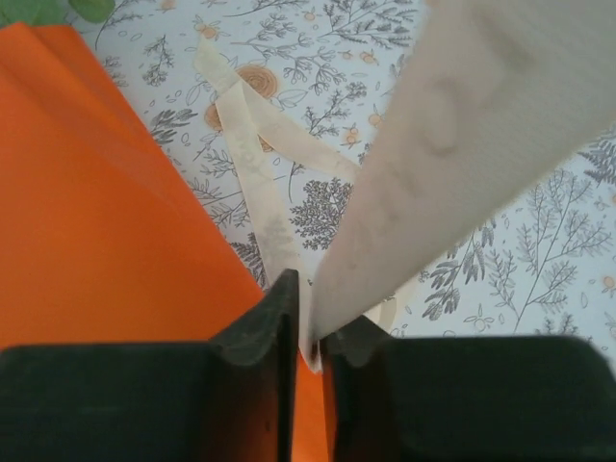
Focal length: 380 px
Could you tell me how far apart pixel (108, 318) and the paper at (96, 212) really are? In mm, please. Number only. 52
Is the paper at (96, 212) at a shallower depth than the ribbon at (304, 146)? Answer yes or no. Yes
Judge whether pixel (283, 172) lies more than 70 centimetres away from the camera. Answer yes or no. No
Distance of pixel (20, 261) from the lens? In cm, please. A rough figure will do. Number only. 17
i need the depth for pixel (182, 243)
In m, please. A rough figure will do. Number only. 0.20
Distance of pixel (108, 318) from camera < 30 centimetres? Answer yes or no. Yes
